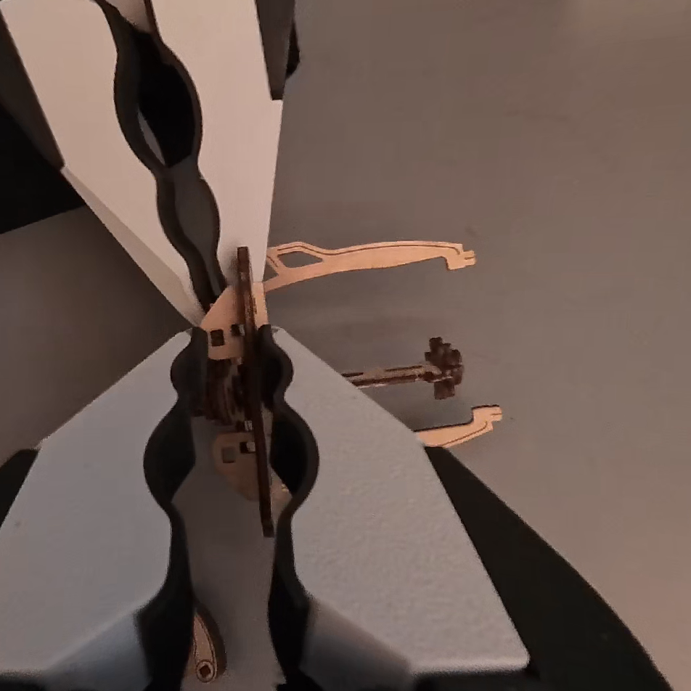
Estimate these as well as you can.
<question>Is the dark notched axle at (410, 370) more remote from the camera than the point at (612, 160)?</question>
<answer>No</answer>
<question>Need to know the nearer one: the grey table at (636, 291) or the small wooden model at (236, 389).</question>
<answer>The small wooden model</answer>
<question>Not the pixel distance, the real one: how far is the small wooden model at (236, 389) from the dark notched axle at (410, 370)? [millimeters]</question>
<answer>About 49 millimeters</answer>
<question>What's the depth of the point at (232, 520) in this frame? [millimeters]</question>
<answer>About 196 millimeters</answer>
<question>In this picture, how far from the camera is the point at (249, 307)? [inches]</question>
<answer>About 5.9 inches</answer>
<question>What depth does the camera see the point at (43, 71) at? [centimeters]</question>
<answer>About 14.2 centimeters</answer>
